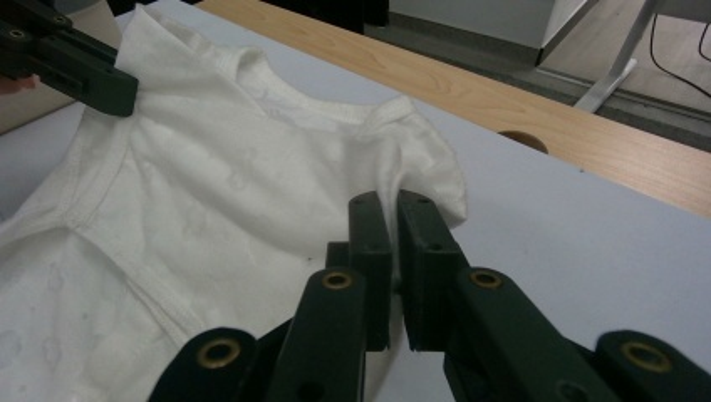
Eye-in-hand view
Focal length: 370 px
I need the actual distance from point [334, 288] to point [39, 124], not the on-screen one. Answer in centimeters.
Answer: Approx. 41.4 cm.
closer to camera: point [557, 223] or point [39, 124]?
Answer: Point [557, 223].
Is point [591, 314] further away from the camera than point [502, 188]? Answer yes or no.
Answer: No.
